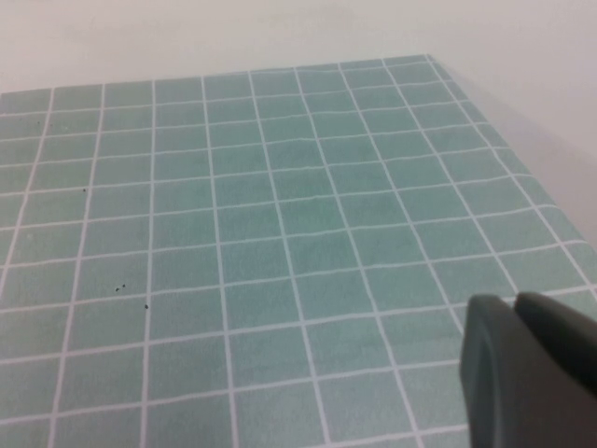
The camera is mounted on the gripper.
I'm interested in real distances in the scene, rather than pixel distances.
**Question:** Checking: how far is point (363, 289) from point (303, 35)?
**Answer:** about 0.323 m

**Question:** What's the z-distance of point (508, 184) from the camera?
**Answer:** about 0.479 m

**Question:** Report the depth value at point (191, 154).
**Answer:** about 0.503 m

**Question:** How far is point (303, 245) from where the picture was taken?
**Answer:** about 0.419 m

